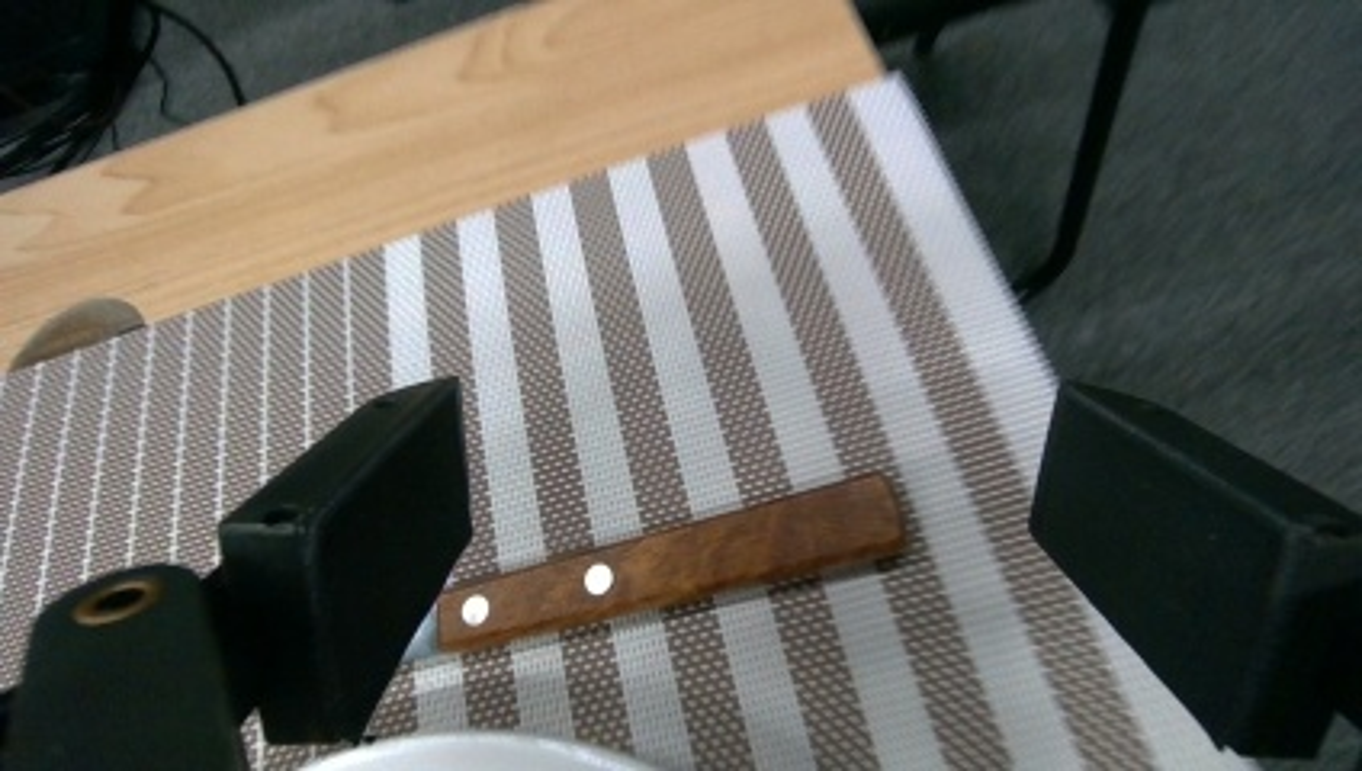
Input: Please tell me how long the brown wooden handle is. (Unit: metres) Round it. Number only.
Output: 0.10
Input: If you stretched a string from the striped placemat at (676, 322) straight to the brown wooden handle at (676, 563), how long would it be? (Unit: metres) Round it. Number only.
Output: 0.06
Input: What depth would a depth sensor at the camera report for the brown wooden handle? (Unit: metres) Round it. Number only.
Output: 0.14
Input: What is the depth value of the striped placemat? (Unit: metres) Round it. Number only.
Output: 0.17
